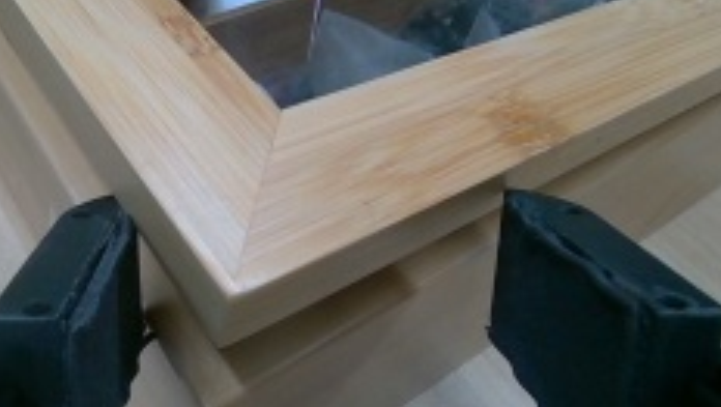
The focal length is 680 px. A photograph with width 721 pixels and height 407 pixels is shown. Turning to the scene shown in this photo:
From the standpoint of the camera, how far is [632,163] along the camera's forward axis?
0.153 meters

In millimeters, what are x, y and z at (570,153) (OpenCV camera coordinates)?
(31, -8, 106)

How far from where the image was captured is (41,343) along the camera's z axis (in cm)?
6.1

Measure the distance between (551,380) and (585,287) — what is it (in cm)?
1.4

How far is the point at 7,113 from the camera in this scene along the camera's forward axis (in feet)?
0.429

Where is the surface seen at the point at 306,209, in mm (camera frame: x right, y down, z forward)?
(-7, 1, 83)

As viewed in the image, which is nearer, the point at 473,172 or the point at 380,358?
the point at 473,172

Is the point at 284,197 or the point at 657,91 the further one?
the point at 657,91

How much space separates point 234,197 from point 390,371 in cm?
7.2

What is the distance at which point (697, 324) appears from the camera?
72 mm

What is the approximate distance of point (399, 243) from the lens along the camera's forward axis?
89mm

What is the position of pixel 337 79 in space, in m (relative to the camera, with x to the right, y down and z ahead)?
(-0.006, -0.028, 0.150)

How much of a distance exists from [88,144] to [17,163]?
75mm

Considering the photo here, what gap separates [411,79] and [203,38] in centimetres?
3.2

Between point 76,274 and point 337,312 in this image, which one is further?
point 337,312

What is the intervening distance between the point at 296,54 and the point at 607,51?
0.241 feet

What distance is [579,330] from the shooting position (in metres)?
0.081

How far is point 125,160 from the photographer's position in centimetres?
8.2

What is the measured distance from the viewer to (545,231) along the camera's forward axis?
0.088 metres

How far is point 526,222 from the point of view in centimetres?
9.0

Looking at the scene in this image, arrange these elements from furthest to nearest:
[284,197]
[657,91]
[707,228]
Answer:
[707,228] > [657,91] > [284,197]

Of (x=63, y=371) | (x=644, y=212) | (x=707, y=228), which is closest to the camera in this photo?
(x=63, y=371)
